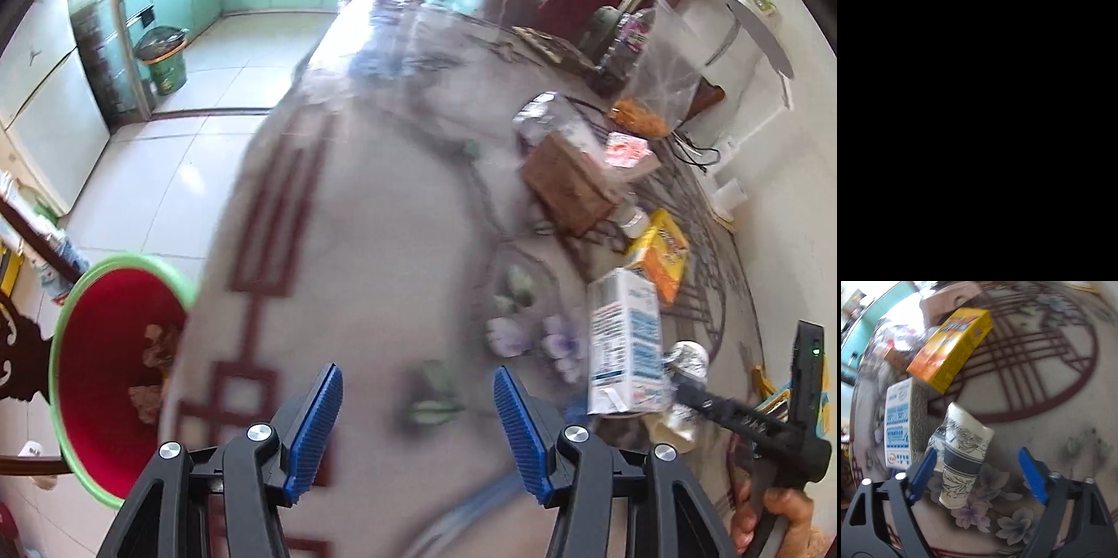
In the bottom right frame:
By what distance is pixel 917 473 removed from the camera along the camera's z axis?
7.5 cm

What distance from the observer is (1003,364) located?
0.157 m

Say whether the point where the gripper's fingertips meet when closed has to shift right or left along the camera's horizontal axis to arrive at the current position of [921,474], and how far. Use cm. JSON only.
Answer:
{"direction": "left", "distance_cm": 3.9}

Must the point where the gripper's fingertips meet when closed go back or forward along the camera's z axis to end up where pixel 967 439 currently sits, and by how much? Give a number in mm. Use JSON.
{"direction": "back", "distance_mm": 29}

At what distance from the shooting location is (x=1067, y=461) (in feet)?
0.390

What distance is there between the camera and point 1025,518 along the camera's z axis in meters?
0.118

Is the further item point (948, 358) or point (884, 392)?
point (884, 392)

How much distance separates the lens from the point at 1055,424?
130 millimetres

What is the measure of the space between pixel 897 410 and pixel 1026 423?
0.504 feet

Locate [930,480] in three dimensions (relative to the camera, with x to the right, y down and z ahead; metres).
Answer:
(-0.066, 0.083, 0.155)

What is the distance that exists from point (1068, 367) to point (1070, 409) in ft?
0.193

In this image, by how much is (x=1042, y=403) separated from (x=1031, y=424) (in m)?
0.029

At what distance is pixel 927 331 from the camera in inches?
6.44

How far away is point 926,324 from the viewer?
0.549 ft

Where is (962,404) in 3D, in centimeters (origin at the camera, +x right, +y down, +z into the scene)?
(-2.1, -1.9, 16.1)

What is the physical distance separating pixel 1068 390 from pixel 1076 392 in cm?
1.3

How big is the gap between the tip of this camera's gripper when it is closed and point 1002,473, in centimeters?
3.9

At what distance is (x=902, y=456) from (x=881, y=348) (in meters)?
0.196

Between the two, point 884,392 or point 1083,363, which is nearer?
point 1083,363

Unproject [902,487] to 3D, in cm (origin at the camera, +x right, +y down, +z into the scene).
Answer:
(-4.6, 4.1, 6.1)

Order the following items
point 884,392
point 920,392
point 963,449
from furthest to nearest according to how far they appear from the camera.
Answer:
point 884,392
point 920,392
point 963,449

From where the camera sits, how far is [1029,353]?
15.1cm

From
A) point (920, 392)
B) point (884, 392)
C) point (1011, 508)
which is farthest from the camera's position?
point (884, 392)

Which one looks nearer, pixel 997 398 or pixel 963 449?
pixel 963 449

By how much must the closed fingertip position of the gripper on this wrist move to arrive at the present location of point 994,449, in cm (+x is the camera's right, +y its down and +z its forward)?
(1.7, 0.2, 1.2)

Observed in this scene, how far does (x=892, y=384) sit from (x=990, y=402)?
0.190 metres

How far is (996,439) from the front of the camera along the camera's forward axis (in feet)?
0.473
